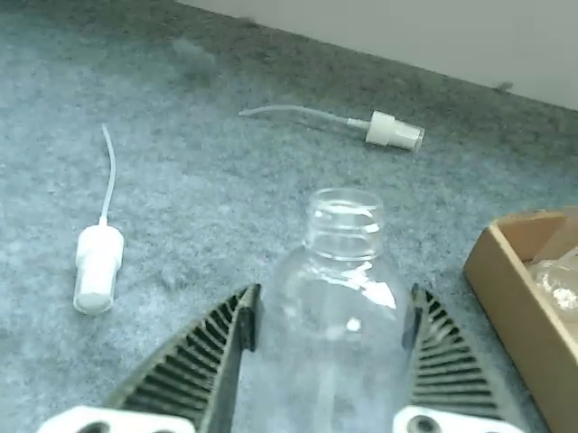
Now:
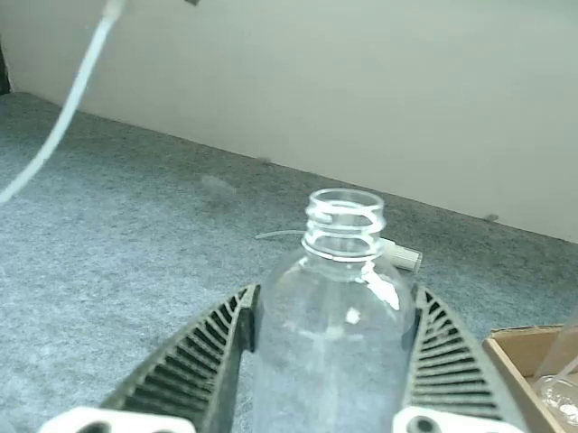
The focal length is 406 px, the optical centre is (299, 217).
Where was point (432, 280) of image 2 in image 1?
[432, 160]
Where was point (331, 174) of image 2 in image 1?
[327, 38]
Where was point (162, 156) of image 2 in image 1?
[126, 17]
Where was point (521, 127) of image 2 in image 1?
out of view
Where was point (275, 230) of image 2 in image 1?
[262, 105]
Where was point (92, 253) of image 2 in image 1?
[56, 136]
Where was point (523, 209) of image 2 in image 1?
[541, 76]
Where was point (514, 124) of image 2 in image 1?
out of view
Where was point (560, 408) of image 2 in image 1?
[554, 292]
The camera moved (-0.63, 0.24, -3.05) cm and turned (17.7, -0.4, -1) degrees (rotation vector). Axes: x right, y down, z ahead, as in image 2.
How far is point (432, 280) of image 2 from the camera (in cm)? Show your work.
Same point in image 1: (432, 160)
Lens distortion: small
Corrected for the turn = (432, 160) rotated by (-17.7, 0.4, 1) degrees = (436, 289)
Disparity in y = 289 - 280 = 9 px, too small to triangulate
Depth ≈ 34.2 cm
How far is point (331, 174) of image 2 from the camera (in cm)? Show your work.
Same point in image 1: (327, 38)
Lens distortion: small
Corrected for the turn = (327, 38) rotated by (-17.7, 0.4, 1) degrees = (329, 174)
Disparity in x = 329 - 331 = -2 px, too small to triangulate
Depth ≈ 49.3 cm
